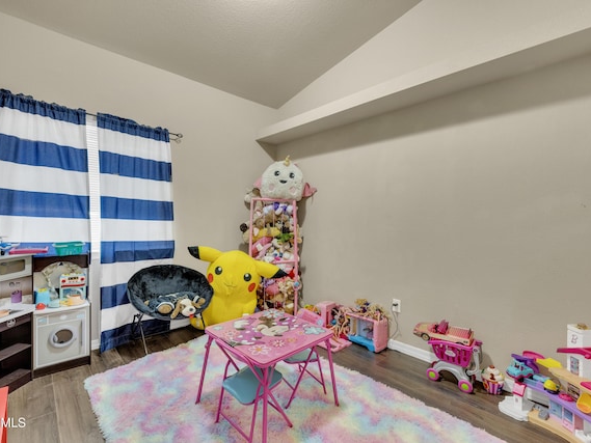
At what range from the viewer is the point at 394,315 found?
2717 millimetres

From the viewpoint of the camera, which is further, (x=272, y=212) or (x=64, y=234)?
(x=272, y=212)

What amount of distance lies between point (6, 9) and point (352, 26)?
2718 mm

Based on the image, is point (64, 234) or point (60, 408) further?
point (64, 234)

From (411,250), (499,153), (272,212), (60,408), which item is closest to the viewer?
(60,408)

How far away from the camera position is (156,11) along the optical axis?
7.22 feet

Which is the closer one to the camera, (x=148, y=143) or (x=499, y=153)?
(x=499, y=153)

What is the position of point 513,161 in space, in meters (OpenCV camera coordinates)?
(1.56, -0.43, 2.10)

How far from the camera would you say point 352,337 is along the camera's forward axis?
111 inches

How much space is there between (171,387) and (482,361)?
7.54 feet

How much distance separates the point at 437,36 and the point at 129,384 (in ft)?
11.7

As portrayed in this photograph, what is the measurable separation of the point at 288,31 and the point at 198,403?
10.0 ft

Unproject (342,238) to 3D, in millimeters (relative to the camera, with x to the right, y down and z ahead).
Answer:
(506, 182, 3146)

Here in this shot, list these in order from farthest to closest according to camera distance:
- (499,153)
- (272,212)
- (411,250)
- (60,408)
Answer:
(272,212), (411,250), (499,153), (60,408)

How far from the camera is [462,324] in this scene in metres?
2.32

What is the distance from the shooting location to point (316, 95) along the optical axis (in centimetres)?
337

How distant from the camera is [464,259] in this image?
2.31 m

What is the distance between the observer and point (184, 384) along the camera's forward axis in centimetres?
199

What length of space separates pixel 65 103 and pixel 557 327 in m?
4.03

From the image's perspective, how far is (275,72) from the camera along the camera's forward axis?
313 cm

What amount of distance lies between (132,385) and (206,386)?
52 cm

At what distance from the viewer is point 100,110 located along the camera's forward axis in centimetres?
250

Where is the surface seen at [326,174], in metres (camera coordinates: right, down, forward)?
(0.35, -0.54, 3.31)
